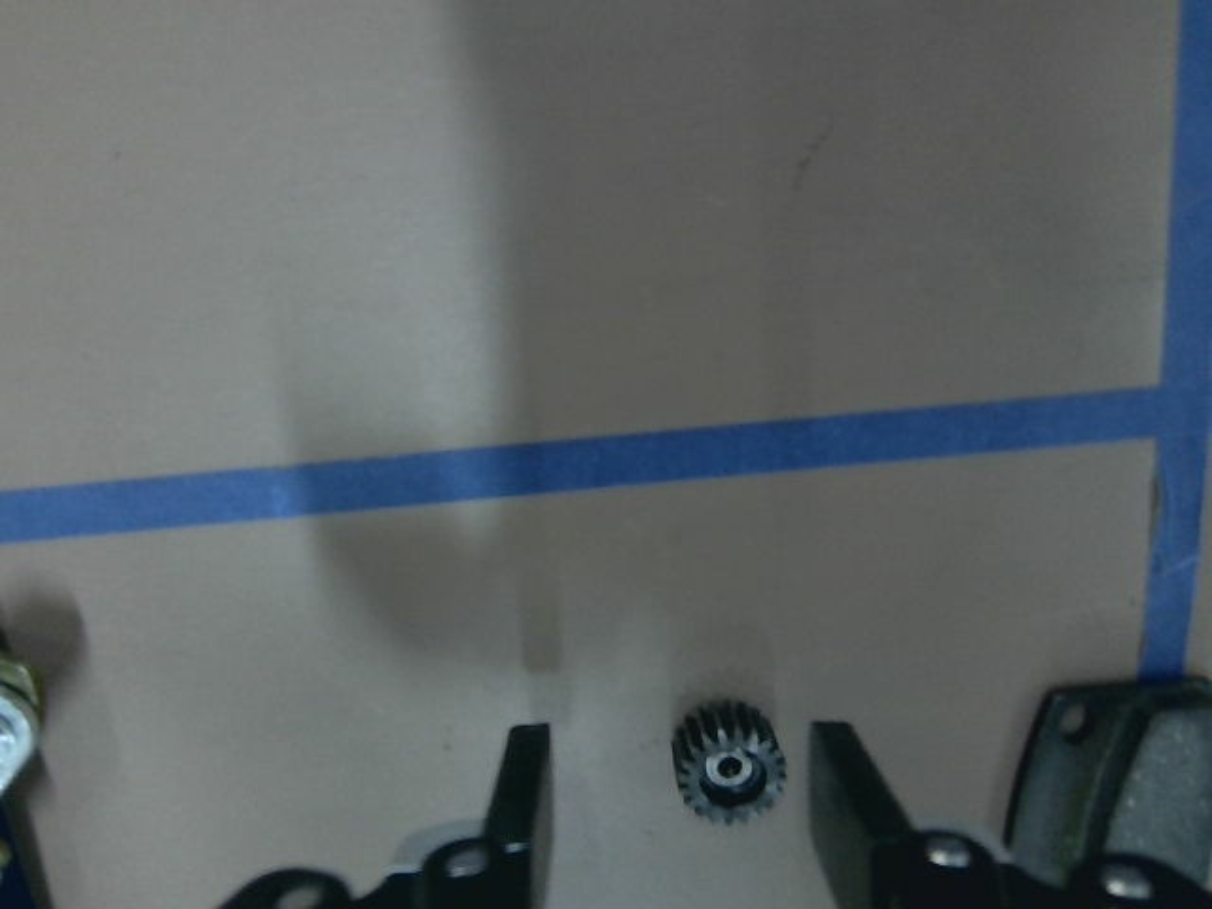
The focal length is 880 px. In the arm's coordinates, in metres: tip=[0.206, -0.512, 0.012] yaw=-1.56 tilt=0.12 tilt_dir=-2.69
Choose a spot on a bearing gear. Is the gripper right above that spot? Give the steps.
Bearing gear: pixel (730, 766)
Spot straight below the gripper: (669, 726)
Gap right in the image ≈ 0.012 m
Gap up in the image ≈ -0.007 m
Image right, in the arm's axes = (cos(yaw), sin(yaw)) = (cos(-1.56), sin(-1.56)) = (0.011, -1.000)
Image up, in the arm's axes = (-sin(yaw), cos(yaw)) = (1.000, 0.011)
Move = gap right × image right + gap up × image up = 0.012 × (0.011, -1.000) + (-0.007) × (1.000, 0.011) = (-0.007, -0.012) m
Goal = tip + move = (0.206, -0.512) + (-0.007, -0.012) = (0.199, -0.524) m
Length of the move = √((-0.007)² + (-0.012)²) = 0.014 m
Lined up (within 0.02 m)? 0.014 < 0.02, so yes
